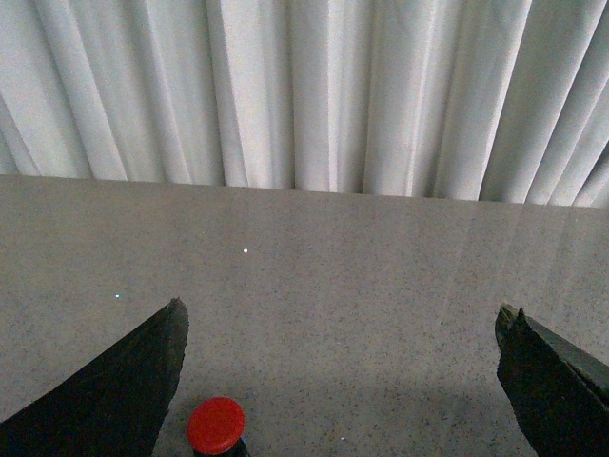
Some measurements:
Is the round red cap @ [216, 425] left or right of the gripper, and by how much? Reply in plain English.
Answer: The left/right displacement of the round red cap @ [216, 425] relative to the tool tip is 2.6 inches left.
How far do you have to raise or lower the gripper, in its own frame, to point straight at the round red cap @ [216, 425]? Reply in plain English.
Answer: For the arm to point straight at the round red cap @ [216, 425], its up/down shift in the tool frame is 6.5 inches down.
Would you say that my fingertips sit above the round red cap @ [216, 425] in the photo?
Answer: Yes.
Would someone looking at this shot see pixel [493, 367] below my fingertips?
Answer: Yes.
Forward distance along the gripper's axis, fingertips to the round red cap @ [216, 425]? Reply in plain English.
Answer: For the fingertips to be even with the round red cap @ [216, 425], the arm must advance 3.0 inches.
